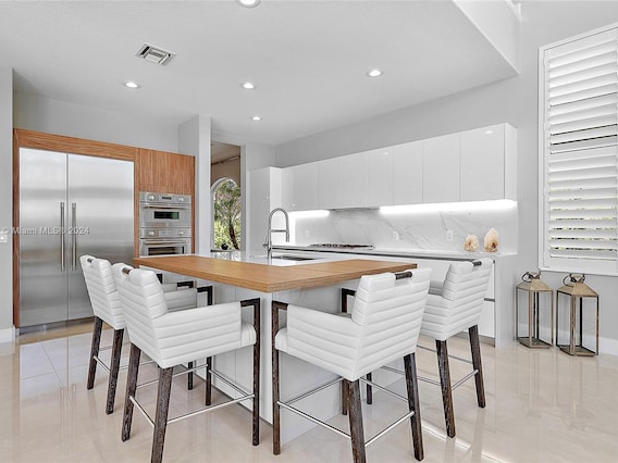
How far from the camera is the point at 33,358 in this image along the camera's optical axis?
292 cm

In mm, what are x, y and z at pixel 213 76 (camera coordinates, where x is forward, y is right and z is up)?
(3549, -931, 1513)

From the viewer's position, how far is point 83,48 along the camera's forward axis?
2.95 m

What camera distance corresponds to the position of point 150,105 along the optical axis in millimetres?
4365

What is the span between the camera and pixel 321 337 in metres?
1.54

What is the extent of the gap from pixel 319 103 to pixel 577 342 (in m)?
3.54

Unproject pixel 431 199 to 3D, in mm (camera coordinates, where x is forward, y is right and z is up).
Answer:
(4005, 1318, 348)

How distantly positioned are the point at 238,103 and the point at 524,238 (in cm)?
342

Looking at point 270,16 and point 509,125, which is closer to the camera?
point 270,16

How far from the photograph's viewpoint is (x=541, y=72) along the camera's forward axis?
3.49 meters

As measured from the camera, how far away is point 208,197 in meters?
4.91

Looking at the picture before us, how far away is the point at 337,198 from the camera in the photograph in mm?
5026

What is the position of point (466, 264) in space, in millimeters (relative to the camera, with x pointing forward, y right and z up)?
(1931, 815, -172)

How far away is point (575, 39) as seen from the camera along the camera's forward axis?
10.9ft

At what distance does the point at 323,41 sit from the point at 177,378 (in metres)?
2.78

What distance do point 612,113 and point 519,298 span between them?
1.78 m

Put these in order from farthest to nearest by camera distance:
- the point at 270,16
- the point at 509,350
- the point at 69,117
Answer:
1. the point at 69,117
2. the point at 509,350
3. the point at 270,16

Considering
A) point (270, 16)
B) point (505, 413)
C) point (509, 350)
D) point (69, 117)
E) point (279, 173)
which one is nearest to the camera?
point (505, 413)

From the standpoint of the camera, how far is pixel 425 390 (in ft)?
7.96

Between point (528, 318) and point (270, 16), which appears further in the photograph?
point (528, 318)

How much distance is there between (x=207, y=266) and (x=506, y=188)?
2863mm

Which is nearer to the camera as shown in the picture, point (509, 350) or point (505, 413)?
point (505, 413)

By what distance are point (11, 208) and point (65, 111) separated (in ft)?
4.94
